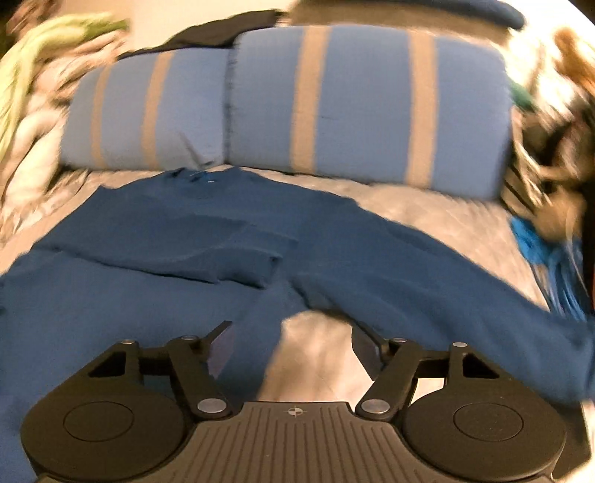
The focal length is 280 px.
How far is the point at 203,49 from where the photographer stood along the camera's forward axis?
20.09 inches

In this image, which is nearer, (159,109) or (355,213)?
(355,213)

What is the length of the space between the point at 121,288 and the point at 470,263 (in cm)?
39.4

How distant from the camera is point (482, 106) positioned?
0.385 metres

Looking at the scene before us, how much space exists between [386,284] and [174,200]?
368 mm

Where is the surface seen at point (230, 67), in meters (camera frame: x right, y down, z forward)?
(-0.150, -0.441, 0.512)

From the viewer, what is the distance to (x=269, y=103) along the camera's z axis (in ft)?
1.649

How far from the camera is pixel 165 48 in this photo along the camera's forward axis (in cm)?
50.9

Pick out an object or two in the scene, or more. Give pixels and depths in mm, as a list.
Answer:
- sweatshirt [111,297]: 247 mm

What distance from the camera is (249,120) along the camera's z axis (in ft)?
1.737

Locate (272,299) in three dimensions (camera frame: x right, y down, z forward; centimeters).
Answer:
(-2.1, 3.5, 24.9)

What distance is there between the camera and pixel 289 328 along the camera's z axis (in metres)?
0.252

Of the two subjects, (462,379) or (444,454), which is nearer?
(444,454)

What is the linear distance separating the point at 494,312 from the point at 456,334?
0.197ft

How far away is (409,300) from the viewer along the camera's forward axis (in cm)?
23.8

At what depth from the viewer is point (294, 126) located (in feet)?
1.666

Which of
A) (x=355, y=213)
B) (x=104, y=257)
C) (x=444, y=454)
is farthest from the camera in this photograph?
(x=355, y=213)

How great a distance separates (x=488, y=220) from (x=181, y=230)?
0.492m
